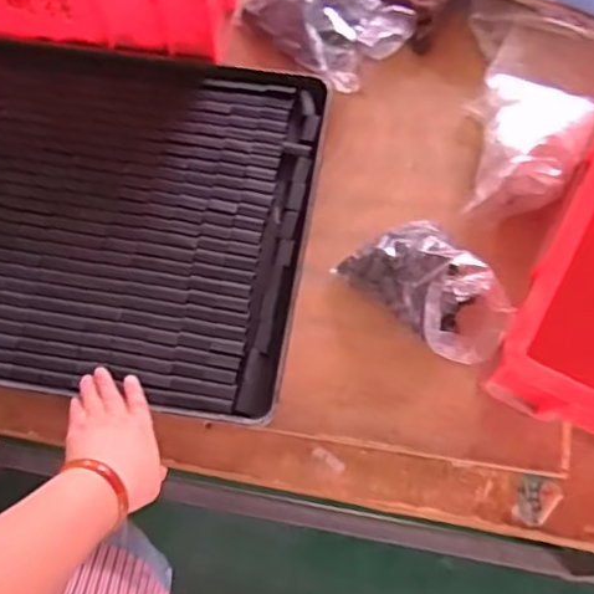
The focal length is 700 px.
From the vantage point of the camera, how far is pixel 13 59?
79.9 cm

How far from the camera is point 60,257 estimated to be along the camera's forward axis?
72.4 cm

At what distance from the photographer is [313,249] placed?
0.713 meters

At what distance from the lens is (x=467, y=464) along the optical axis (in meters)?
0.660

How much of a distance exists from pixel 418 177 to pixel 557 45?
19.6cm

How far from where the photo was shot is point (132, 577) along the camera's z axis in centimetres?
67.4

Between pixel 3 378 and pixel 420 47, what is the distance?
57.3cm

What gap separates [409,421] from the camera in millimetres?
660

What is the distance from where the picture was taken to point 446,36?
82.2cm

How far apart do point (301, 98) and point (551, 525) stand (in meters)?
0.506

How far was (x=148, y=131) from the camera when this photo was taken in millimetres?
765

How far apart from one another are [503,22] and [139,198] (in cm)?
44.2

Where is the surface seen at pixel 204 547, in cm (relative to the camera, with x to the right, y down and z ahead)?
(-17.3, 46.8, 125.3)

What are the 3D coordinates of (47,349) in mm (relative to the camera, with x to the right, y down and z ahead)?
(-249, 55, 685)

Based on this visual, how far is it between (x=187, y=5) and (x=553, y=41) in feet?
1.255

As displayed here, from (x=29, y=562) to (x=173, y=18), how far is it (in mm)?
562

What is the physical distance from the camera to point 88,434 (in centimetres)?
57.1

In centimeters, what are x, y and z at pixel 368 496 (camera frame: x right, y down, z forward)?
(6.8, 19.3, 65.4)
